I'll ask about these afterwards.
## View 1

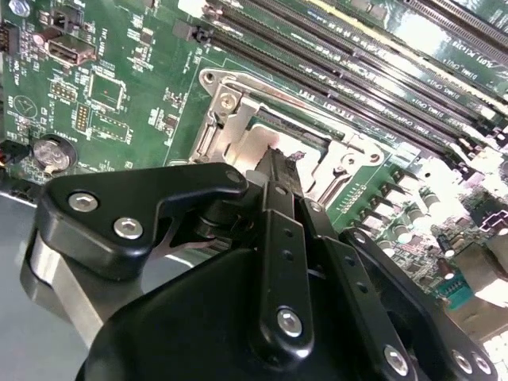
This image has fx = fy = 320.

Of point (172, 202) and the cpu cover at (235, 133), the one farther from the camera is the cpu cover at (235, 133).
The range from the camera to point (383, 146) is 0.157 m.
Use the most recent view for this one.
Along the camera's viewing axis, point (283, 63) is 0.141 m out.
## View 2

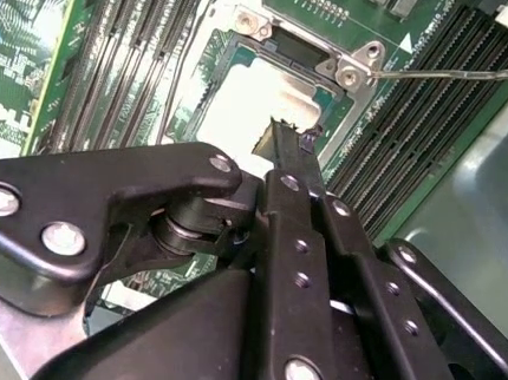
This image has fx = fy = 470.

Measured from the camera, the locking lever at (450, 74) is 0.182 m away.
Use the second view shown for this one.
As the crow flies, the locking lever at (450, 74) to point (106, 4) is 0.135 m.
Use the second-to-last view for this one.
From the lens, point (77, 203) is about 0.071 m away.
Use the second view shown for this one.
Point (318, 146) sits 0.209 m from the camera.
